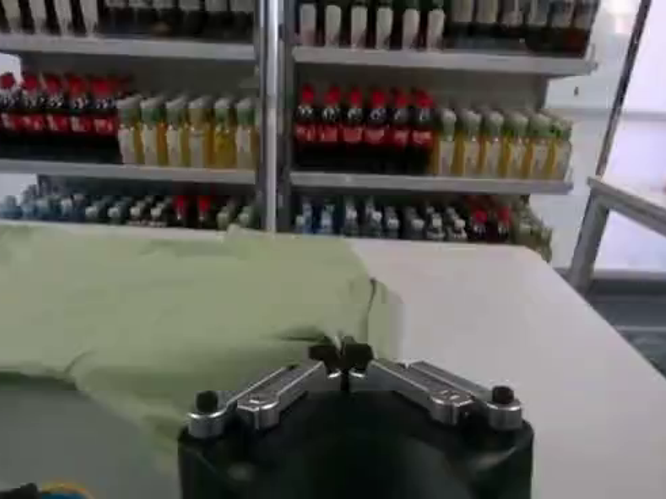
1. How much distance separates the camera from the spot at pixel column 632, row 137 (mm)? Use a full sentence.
The distance from the camera to the spot at pixel column 632, row 137 is 2003 millimeters.
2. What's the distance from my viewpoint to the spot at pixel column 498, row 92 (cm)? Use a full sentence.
The camera sees the spot at pixel column 498, row 92 at a depth of 164.9 centimeters.
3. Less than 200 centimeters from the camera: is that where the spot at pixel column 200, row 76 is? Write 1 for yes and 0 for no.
1
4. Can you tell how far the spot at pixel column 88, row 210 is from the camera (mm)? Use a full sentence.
The range from the camera to the spot at pixel column 88, row 210 is 1455 millimeters.
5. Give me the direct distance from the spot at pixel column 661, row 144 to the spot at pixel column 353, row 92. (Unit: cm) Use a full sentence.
The estimated distance from the spot at pixel column 353, row 92 to the spot at pixel column 661, row 144 is 155.9 centimeters.
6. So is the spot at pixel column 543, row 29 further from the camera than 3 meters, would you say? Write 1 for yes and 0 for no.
0
